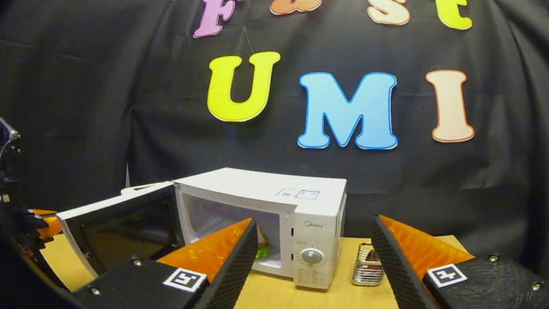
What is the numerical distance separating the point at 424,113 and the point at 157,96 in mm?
1105

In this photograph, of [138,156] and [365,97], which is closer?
[365,97]

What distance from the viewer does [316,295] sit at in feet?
1.240

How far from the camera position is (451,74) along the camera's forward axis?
568 millimetres

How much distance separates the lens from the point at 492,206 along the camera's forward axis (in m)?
0.498

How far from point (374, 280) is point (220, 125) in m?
0.773

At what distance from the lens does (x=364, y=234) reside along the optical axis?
68.8cm

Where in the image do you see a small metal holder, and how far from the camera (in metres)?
[369,265], 0.389 metres

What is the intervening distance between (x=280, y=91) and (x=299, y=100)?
0.086 metres

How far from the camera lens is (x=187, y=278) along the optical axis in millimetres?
77

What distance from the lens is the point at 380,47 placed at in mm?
662

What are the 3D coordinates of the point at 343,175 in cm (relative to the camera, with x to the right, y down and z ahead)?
(22.5, 8.0, 72.0)

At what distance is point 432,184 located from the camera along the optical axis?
608 millimetres

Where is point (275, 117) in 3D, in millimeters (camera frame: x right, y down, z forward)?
(1, -147, 800)

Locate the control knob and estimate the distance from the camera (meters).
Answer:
(311, 256), 0.387 meters

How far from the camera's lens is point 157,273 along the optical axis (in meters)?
0.075

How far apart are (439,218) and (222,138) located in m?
0.854

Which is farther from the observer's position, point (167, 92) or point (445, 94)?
point (167, 92)

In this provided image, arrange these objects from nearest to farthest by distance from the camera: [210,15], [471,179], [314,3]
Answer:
[471,179]
[314,3]
[210,15]
